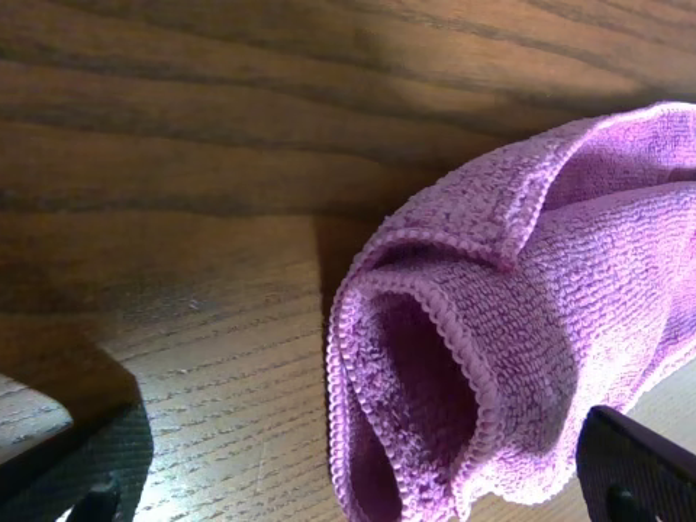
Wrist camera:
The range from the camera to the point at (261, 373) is 11.3 cm.
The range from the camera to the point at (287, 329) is 11.5 cm.
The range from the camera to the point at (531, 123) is 15.2 cm.
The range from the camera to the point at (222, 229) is 10.2 cm.
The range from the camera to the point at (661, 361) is 18.5 cm.
